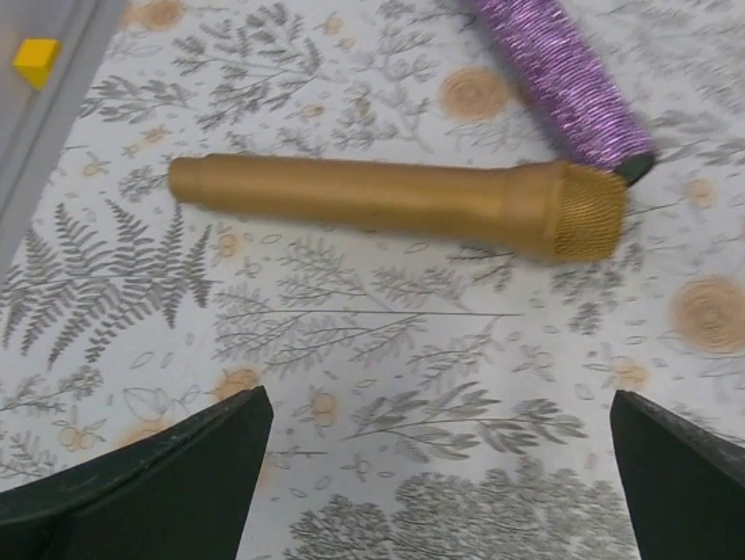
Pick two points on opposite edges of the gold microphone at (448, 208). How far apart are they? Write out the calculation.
Physical span ~ 22.1 cm
Edges: (197, 204), (624, 212)
Apparent span = sqrt((624 - 197)**2 + (212 - 204)**2) = 427 px
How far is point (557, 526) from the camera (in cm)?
25.2
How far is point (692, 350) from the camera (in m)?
0.273
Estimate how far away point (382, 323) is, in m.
0.293
